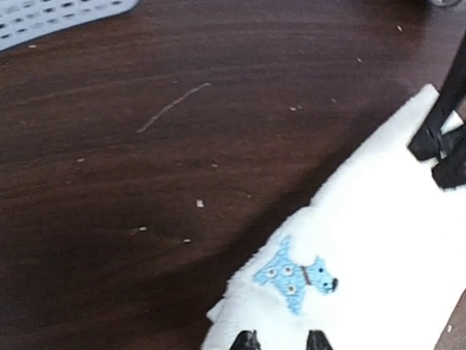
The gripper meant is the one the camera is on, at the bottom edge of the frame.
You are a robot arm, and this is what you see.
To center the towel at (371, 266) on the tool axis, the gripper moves 5 centimeters to the right and 4 centimeters down.
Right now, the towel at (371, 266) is 11 centimeters from the gripper tips.
